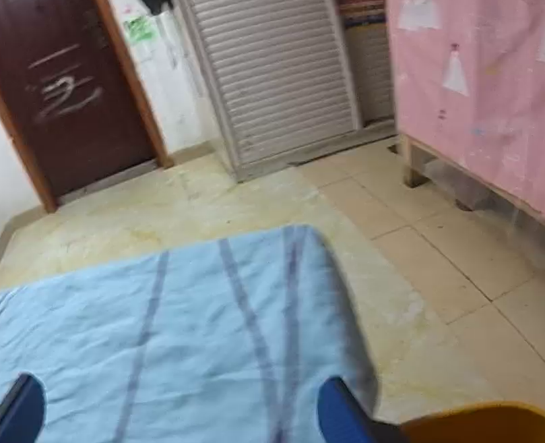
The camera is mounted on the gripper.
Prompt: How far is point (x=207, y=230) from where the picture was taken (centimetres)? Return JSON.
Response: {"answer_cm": 185.5}

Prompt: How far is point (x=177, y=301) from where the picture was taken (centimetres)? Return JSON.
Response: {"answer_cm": 26.6}

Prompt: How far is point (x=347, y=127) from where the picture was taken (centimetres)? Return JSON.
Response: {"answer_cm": 225.9}

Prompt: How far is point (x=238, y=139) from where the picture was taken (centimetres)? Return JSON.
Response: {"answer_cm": 209.5}

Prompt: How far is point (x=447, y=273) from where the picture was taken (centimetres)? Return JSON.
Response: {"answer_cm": 132.3}

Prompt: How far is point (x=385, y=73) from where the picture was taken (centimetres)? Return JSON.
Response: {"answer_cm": 222.9}

